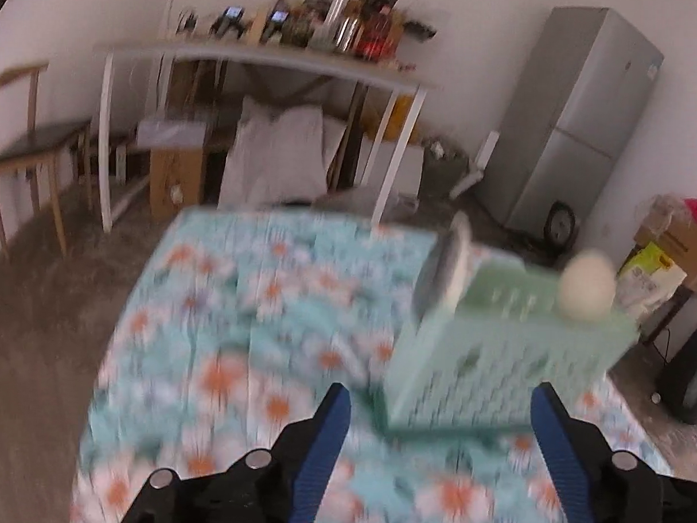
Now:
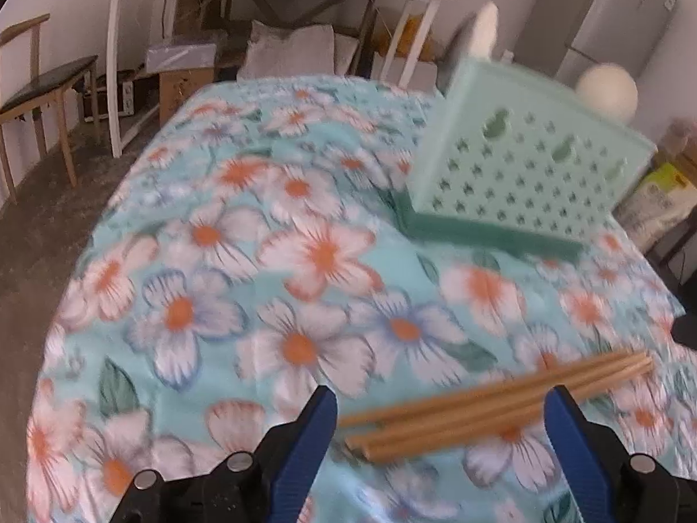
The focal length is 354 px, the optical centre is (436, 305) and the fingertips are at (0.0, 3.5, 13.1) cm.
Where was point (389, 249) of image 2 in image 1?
[368, 477]
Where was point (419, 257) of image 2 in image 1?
[396, 480]
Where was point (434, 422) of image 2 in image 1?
out of view
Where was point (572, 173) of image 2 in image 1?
[548, 376]
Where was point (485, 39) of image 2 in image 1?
[457, 288]
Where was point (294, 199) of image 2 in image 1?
[276, 425]
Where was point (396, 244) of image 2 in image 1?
[374, 472]
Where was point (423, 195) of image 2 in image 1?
[398, 414]
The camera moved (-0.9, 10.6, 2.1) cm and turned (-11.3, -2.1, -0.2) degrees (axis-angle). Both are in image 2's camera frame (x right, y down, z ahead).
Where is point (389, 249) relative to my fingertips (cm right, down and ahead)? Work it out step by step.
Same point in image 1: (368, 477)
Lens distortion: too large to triangulate
Depth by eye ≈ 21.5 cm
Right of the camera = (x − centre x) × depth / focal length = (389 − 436) × 21.5 / 354 = -2.9 cm
Down from the camera = (y − centre y) × depth / focal length = (249 − 305) × 21.5 / 354 = -3.4 cm
Offset = (right, down, depth) − fingertips = (-2.9, -3.4, 21.5) − (0.0, 3.5, 13.1) = (-2.9, -6.9, 8.4) cm
If I closed now, would that point be between the fingertips? no
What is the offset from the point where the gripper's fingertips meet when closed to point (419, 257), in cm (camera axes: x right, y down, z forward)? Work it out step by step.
Same point in image 1: (396, 480)
Lens distortion: too large to triangulate
Depth by eye ≈ 22.1 cm
Right of the camera = (x − centre x) × depth / focal length = (419 − 436) × 22.1 / 354 = -1.1 cm
Down from the camera = (y − centre y) × depth / focal length = (257 − 305) × 22.1 / 354 = -3.0 cm
Offset = (right, down, depth) − fingertips = (-1.1, -3.0, 22.1) − (0.0, 3.5, 13.1) = (-1.1, -6.5, 9.0) cm
If I closed now, would that point be between the fingertips? no
